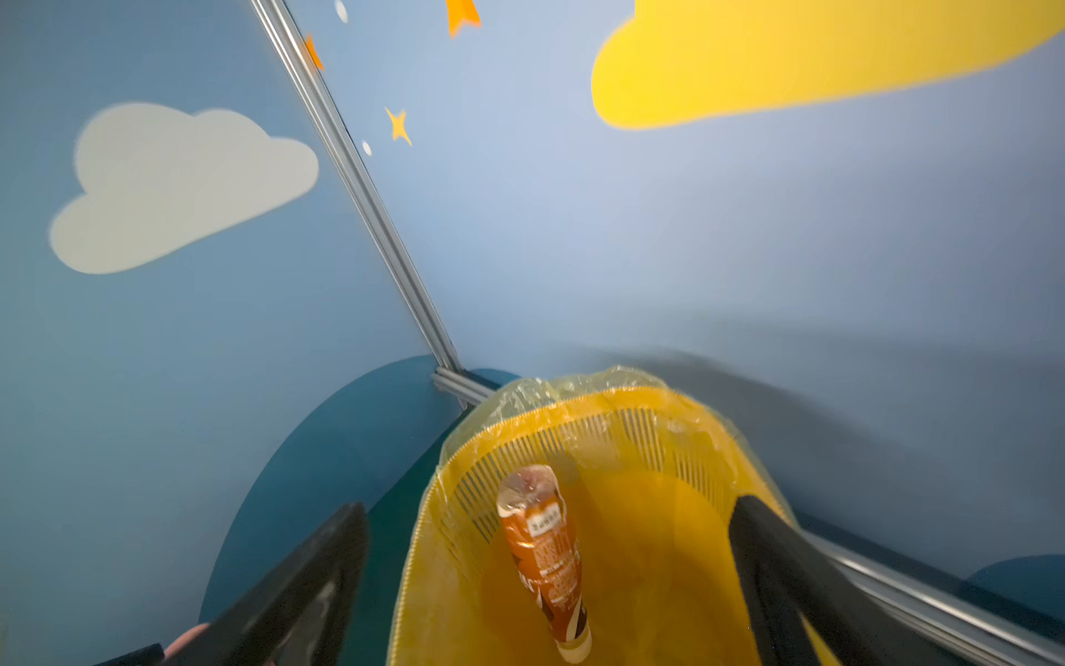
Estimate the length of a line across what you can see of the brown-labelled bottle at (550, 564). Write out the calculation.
True size ≈ 5.2 cm
Edge pixels: (519, 576), (579, 554)
Size in pixels = sqrt((579 - 519)^2 + (576 - 554)^2) = 64 px
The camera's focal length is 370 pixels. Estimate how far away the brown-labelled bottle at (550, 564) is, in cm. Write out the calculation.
Distance from the camera = focal length * true size / size in pixels = 370 * 5.2 / 64 = 30.1 cm
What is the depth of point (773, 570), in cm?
7.8
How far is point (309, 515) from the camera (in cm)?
64.8
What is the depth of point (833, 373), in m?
0.317
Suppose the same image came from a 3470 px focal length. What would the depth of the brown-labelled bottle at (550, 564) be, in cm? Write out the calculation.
Distance from the camera = focal length * true size / size in pixels = 3470 * 5.2 / 64 = 281.9 cm
